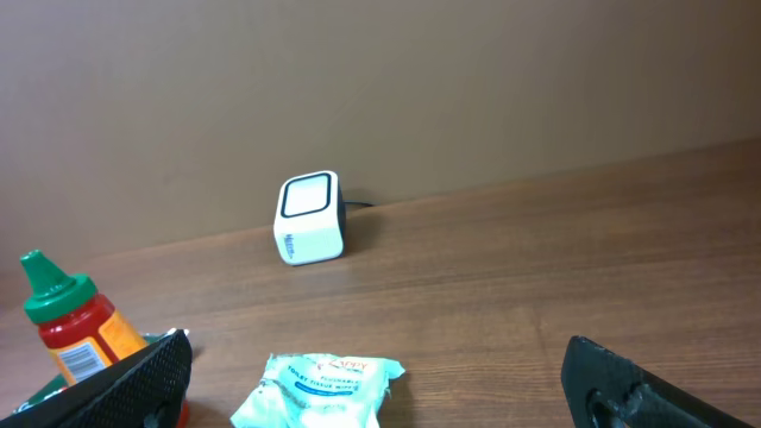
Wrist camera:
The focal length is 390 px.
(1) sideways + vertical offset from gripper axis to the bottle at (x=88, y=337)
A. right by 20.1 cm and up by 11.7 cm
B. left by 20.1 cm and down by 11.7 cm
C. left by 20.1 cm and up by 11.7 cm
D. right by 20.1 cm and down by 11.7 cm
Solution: B. left by 20.1 cm and down by 11.7 cm
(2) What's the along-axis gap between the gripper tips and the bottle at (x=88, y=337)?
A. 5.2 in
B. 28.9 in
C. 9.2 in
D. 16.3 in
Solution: A. 5.2 in
